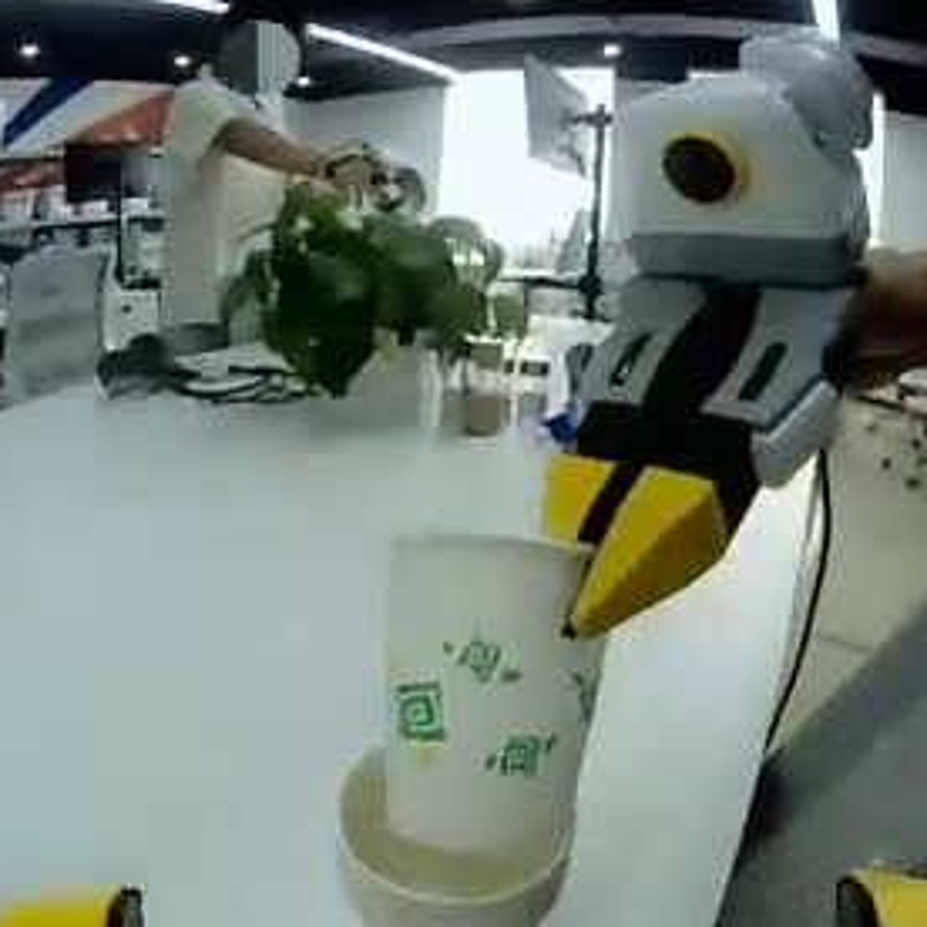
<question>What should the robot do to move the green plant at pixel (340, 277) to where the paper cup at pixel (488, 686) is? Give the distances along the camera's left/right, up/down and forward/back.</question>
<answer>170 millimetres right, 360 millimetres down, 598 millimetres back</answer>
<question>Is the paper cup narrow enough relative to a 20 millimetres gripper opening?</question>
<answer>No</answer>
